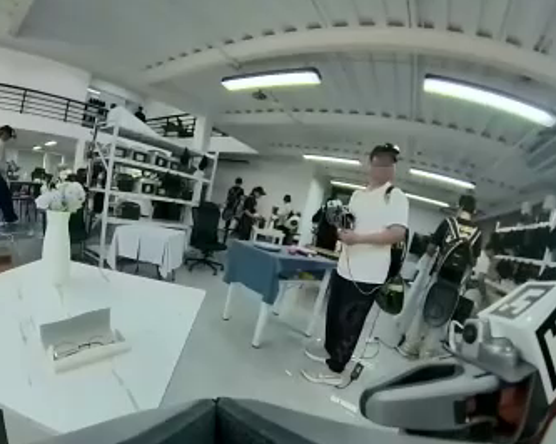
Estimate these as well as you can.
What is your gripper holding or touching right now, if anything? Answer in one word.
Nothing
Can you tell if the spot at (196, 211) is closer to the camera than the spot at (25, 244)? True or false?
False
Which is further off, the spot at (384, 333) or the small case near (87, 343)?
spot at (384, 333)
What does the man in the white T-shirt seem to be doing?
Holding a handheld device
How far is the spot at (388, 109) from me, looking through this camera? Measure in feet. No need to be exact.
12
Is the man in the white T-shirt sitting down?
No, he is standing.
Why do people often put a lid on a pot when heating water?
A lid traps heat, so the water boils sooner.
